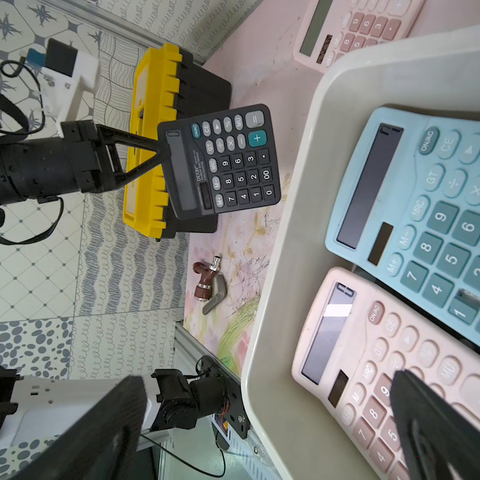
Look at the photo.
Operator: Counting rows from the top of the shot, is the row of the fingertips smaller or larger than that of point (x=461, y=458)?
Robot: Smaller
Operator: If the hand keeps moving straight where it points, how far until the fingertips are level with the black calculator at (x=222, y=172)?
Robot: 28.5 cm
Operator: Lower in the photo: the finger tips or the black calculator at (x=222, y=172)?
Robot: The finger tips
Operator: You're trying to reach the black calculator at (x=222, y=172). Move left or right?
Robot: Left
